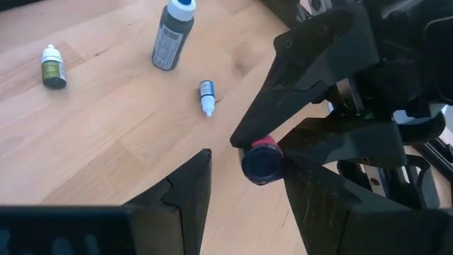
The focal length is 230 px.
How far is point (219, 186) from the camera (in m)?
0.268
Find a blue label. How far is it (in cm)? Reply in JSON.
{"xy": [206, 91], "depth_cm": 29.9}
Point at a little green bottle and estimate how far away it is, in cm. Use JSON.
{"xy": [52, 67], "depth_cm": 22.7}
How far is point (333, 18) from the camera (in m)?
0.120
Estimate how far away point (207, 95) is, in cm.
29.7
